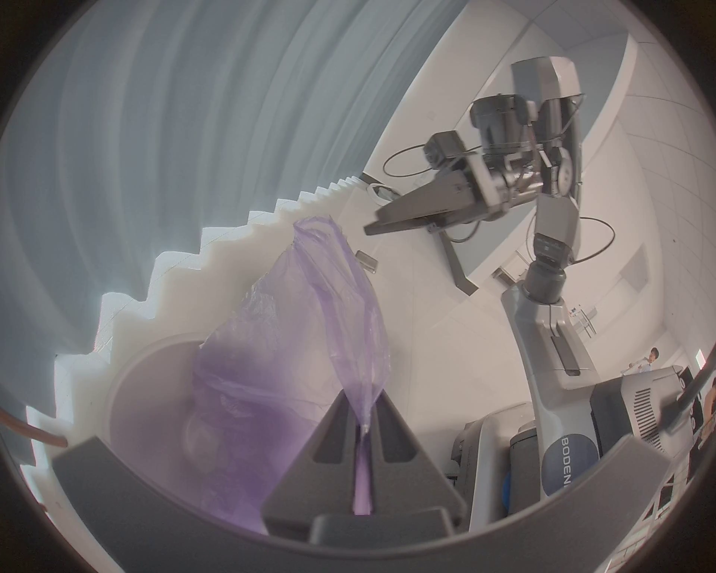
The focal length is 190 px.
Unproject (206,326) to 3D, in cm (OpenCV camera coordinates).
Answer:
(-39.6, 10.5, 42.2)

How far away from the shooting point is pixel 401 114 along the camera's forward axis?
1413mm

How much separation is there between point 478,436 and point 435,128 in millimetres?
2182

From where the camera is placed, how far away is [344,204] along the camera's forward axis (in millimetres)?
1242

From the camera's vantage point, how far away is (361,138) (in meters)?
1.165

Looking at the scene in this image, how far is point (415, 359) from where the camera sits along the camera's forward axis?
0.638 m

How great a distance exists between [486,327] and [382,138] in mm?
1858

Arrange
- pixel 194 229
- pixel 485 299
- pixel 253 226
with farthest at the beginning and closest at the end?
pixel 485 299 > pixel 253 226 > pixel 194 229

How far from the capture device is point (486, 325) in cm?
103.5

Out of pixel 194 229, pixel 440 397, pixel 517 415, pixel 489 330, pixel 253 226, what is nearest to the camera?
pixel 517 415

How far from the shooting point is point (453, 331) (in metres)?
0.844

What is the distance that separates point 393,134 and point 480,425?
2.147 meters

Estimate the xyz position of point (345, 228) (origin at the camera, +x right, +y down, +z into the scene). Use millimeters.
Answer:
(-69, -316, 1031)

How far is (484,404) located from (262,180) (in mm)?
1201

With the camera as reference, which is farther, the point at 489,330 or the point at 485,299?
the point at 485,299

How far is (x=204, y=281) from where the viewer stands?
1.617 ft

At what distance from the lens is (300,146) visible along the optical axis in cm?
64.4

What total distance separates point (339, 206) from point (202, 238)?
0.839m

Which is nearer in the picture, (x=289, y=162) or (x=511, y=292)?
(x=511, y=292)

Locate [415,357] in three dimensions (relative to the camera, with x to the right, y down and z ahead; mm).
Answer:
(202, 249, 645)

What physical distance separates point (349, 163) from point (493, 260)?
47.72 inches

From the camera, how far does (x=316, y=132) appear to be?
67.5 centimetres
